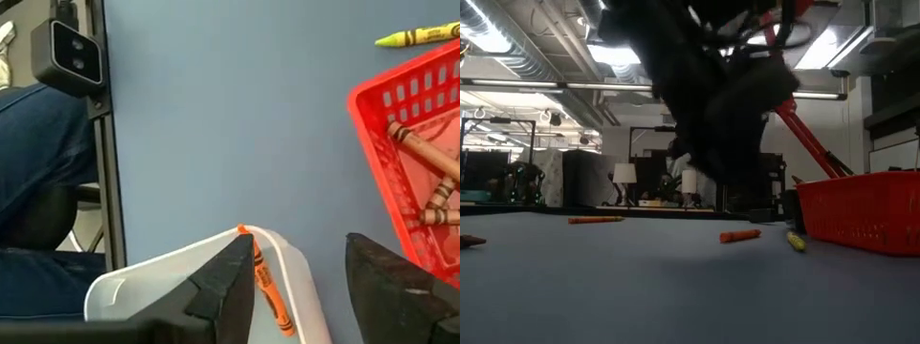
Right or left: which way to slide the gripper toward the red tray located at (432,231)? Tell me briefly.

My answer: right.

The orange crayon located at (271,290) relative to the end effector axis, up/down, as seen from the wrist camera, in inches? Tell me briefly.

Just 2.5 inches down.

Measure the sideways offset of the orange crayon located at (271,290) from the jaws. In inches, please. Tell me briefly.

About 0.4 inches to the left.

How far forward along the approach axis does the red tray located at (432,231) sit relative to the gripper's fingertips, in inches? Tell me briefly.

That'd be 3.2 inches.

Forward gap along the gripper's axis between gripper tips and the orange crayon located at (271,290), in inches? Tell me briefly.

About 2.5 inches, forward only.

